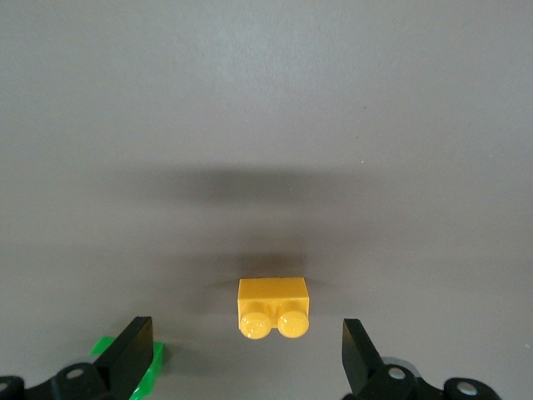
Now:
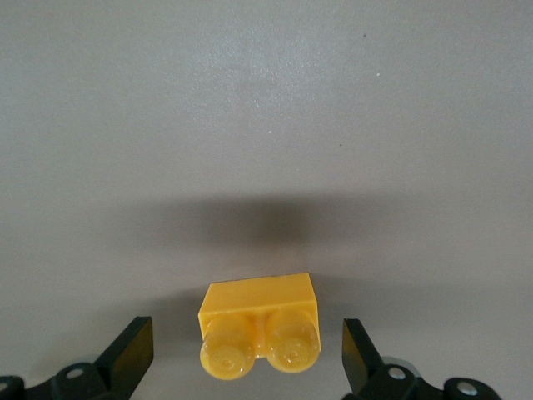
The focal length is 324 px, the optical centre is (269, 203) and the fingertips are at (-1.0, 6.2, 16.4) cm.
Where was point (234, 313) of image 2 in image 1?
[257, 301]
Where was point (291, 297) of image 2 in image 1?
[292, 294]
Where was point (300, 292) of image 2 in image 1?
[298, 291]
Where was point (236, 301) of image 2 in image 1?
[259, 293]
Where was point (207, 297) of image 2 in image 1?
[240, 288]
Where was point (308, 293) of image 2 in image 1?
[303, 292]
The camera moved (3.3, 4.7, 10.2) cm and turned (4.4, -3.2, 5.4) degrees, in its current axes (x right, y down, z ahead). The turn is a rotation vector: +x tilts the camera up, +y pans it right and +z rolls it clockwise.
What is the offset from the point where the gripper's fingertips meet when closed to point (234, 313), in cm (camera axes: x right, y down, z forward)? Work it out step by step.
Match in image 1: (257, 301)
Lens distortion: small
With the camera's turn undone = (257, 301) rotated by (-4.4, 3.2, -5.4) degrees = (286, 329)
Shift in x = 286 - 234 = 52 px
Pixels from centre = 286 - 269 = 17 px
Depth = (focal length * move right - pixels from centre * move ahead) / shift = (324 * 3.3 - 17 * 10.2) / 52 = (1069.2 - 173.4) / 52 = 895.8 / 52 = 17.2 cm
Right of the camera = (x - centre x) * depth / focal length = (234 - 269) * 17.2 / 324 = -1.9 cm
Down from the camera = (y - centre y) * depth / focal length = (313 - 203) * 17.2 / 324 = 5.8 cm
From the fingertips = (right, down, depth) - fingertips = (-1.9, 5.8, 17.2) - (-1.0, 6.2, 16.4) = (-0.9, -0.4, 0.8) cm
Between the fingers? maybe
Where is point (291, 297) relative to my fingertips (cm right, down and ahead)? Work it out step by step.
Match in image 1: (292, 294)
Lens distortion: small
With the camera's turn undone = (292, 294) rotated by (-4.4, 3.2, -5.4) degrees = (321, 319)
Shift in x = 321 - 291 = 30 px
Pixels from centre = 321 - 269 = 52 px
Depth = (focal length * move right - pixels from centre * move ahead) / shift = (324 * 3.3 - 52 * 10.2) / 30 = (1069.2 - 530.4) / 30 = 538.8 / 30 = 18.0 cm
Right of the camera = (x - centre x) * depth / focal length = (291 - 269) * 18.0 / 324 = 1.2 cm
Down from the camera = (y - centre y) * depth / focal length = (297 - 203) * 18.0 / 324 = 5.2 cm
From the fingertips = (right, down, depth) - fingertips = (1.2, 5.2, 18.0) - (-1.0, 6.2, 16.4) = (2.2, -1.0, 1.6) cm
Between the fingers? no
